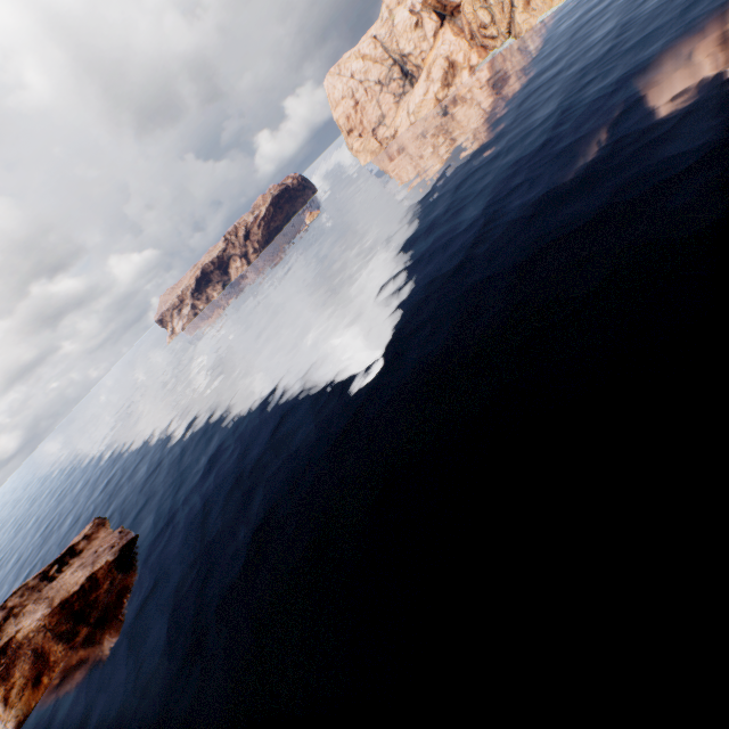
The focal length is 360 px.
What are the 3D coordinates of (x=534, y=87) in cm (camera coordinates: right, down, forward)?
(2711, -4416, 5803)

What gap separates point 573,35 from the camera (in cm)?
6234

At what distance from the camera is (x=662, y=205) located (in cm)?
2406

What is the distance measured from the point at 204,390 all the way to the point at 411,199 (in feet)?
172

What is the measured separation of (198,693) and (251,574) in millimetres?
6908

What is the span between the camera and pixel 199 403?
220 feet

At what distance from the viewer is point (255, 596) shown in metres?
25.4

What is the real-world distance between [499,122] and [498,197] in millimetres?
27280

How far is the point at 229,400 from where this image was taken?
187 feet

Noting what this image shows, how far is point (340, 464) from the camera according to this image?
28750 mm

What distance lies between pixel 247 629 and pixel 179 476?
31611 mm

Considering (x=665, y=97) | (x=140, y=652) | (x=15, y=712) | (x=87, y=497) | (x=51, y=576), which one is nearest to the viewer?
(x=140, y=652)

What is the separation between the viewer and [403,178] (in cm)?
7631

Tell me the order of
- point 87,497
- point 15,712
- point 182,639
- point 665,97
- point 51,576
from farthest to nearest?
point 87,497, point 51,576, point 15,712, point 665,97, point 182,639

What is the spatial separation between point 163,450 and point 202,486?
25.6 m

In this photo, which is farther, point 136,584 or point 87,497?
point 87,497

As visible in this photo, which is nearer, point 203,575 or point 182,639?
point 182,639

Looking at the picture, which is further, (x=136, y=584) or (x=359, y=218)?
(x=359, y=218)

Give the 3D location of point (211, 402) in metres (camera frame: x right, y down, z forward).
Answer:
(-26.41, 6.58, 62.84)

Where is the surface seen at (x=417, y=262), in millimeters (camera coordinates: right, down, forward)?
(6394, -12306, 44000)

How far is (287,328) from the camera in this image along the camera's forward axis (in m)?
61.4

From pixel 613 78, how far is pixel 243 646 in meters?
64.6

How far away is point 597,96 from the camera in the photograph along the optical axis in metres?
41.0
